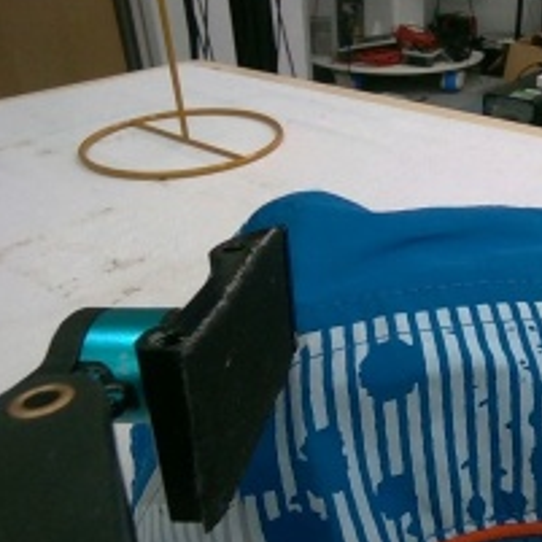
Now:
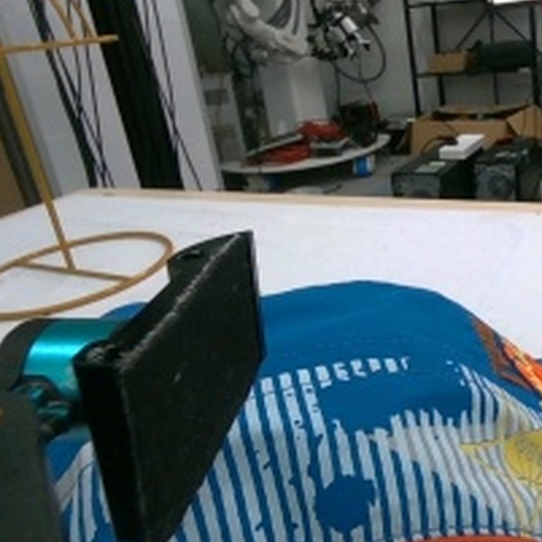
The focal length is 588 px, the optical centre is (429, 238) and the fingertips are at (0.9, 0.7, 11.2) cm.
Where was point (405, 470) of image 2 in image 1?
out of view
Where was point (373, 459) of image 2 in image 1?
out of view
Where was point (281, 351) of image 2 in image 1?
[497, 278]
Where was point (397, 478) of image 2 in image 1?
out of view
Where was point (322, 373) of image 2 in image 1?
out of view
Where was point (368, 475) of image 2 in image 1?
out of view
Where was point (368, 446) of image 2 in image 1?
out of view
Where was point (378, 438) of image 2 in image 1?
out of view
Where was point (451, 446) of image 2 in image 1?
out of view
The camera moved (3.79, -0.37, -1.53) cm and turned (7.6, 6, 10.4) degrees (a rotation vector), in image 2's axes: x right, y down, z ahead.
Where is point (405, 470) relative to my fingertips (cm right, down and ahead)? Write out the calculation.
In image 1: out of view, so can't triangulate
Estimated depth ~ 12.0 cm
Right of the camera = (x - centre x) * depth / focal length = (405 - 429) * 12.0 / 588 = -0.5 cm
Down from the camera = (y - centre y) * depth / focal length = (470 - 238) * 12.0 / 588 = 4.7 cm
From the fingertips = (right, down, depth) - fingertips = (-0.5, 4.7, 12.0) - (0.9, 0.7, 11.2) = (-1.4, 4.0, 0.8) cm
Between the fingers? no
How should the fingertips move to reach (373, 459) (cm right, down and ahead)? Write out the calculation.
In image 1: out of view, so can't triangulate
Estimated depth ~ 11.9 cm
Right of the camera = (x - centre x) * depth / focal length = (373 - 429) * 11.9 / 588 = -1.1 cm
Down from the camera = (y - centre y) * depth / focal length = (459 - 238) * 11.9 / 588 = 4.5 cm
From the fingertips = (right, down, depth) - fingertips = (-1.1, 4.5, 11.9) - (0.9, 0.7, 11.2) = (-2.0, 3.8, 0.7) cm
Between the fingers? no
